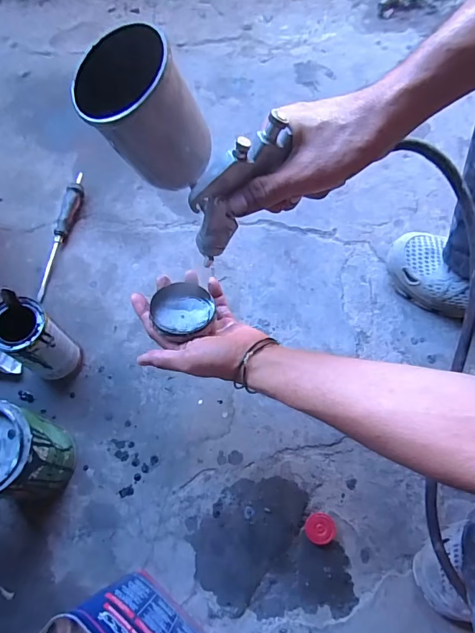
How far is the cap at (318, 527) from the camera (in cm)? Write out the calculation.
Edge pixels: (320, 511), (320, 546)
Real span: about 4.6 cm
Span in the image = 546 - 511 = 35 px
Focal length: about 420 px
Distance = focal length * real span / span in the image = 420 * 4.6 / 35 = 55.2 cm
